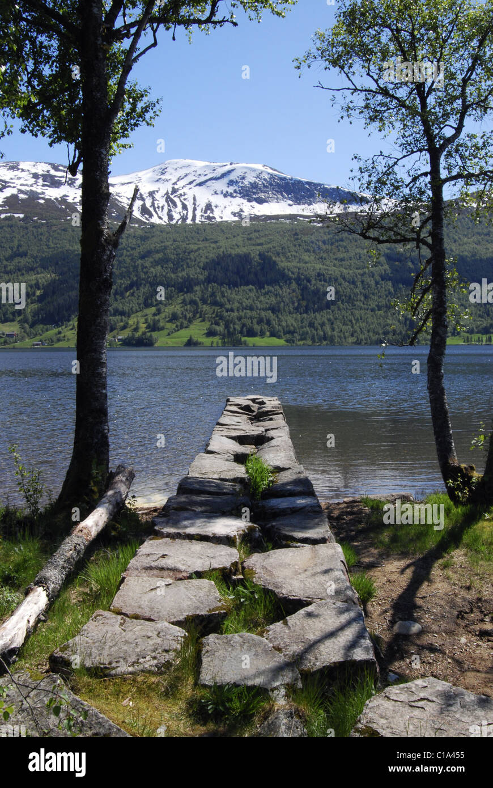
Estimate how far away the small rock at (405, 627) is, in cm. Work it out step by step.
Endpoints: (392, 628), (422, 628)
Real span ~ 30.4 cm
Span in the image = 422 - 392 = 30 px
Focal length ~ 530 px
Depth = focal length * real span / span in the image = 530 * 30.4 / 30 = 537.1 cm
